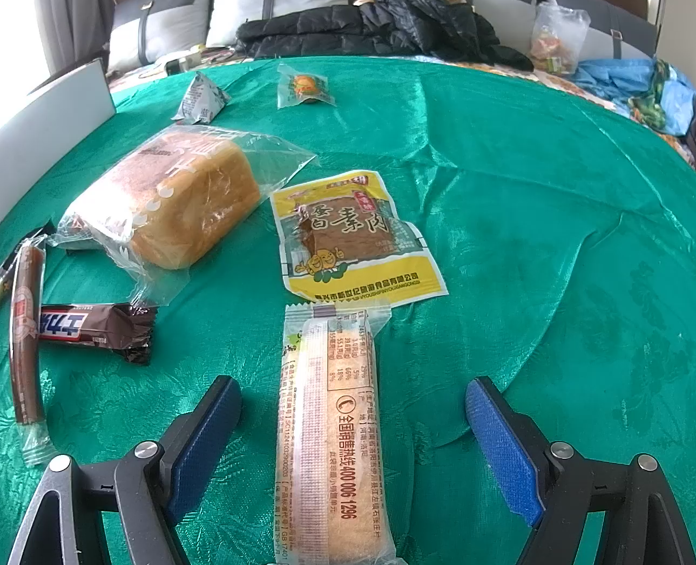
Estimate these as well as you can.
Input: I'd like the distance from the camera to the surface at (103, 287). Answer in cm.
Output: From the lens, the surface at (103, 287) is about 15.4 centimeters away.
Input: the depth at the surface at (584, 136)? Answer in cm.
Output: In camera coordinates, the surface at (584, 136) has a depth of 28.4 centimeters.
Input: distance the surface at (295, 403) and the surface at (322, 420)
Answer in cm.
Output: As the crow flies, the surface at (295, 403) to the surface at (322, 420) is 1.1 centimeters.
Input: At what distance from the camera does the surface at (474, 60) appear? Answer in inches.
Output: From where the picture was taken, the surface at (474, 60) is about 29.3 inches away.
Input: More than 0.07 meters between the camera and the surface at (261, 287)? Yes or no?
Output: Yes
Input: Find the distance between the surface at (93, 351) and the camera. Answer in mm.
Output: From where the picture was taken, the surface at (93, 351) is about 128 millimeters away.
